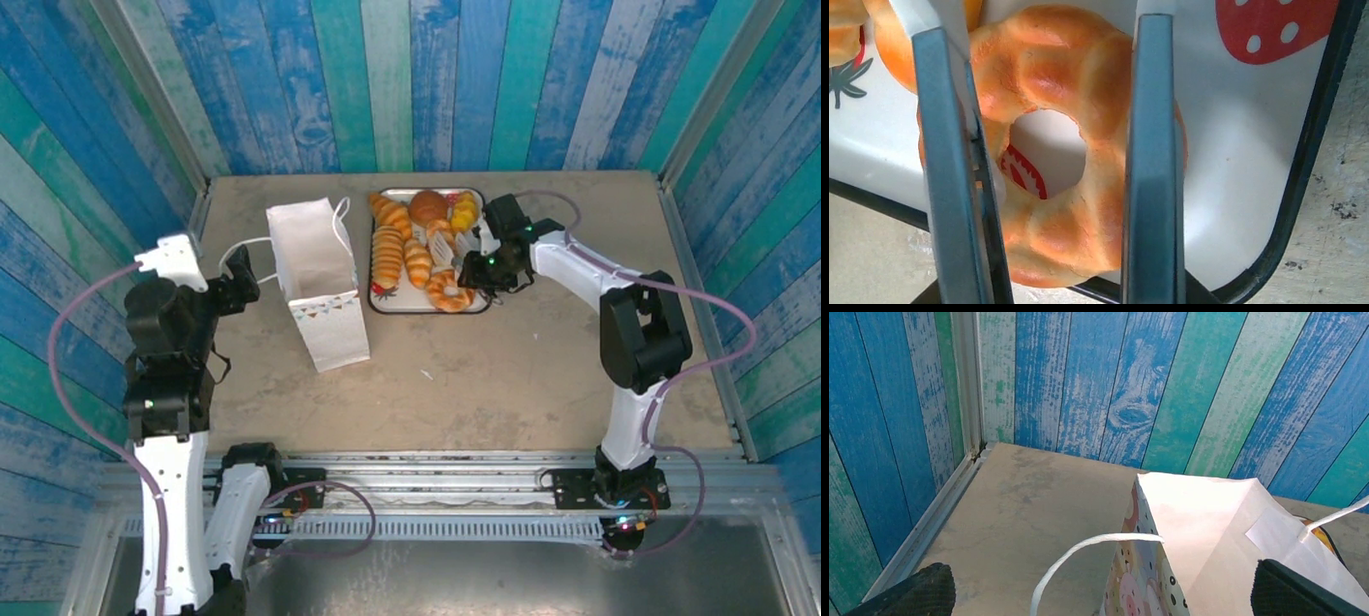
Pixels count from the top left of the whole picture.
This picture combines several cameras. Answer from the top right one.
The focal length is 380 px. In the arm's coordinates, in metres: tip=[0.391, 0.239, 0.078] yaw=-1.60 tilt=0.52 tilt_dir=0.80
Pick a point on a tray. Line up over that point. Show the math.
Tray: pixel (1262, 143)
Spot straight below the gripper: (1065, 270)
Gap right in the image ≈ 0.047 m
Gap up in the image ≈ 0.026 m
Image right, in the arm's axes = (cos(yaw), sin(yaw)) = (cos(-1.60), sin(-1.60)) = (-0.029, -1.000)
Image up, in the arm's axes = (-sin(yaw), cos(yaw)) = (1.000, -0.029)
Move = gap right × image right + gap up × image up = 0.047 × (-0.029, -1.000) + 0.026 × (1.000, -0.029) = (0.025, -0.048) m
Target = tip + move = (0.391, 0.239) + (0.025, -0.048) = (0.416, 0.191) m
Length of the move = √(0.025² + (-0.048)²) = 0.054 m
Lined up already (within 0.02 m)? 0.054 ≥ 0.02, so no
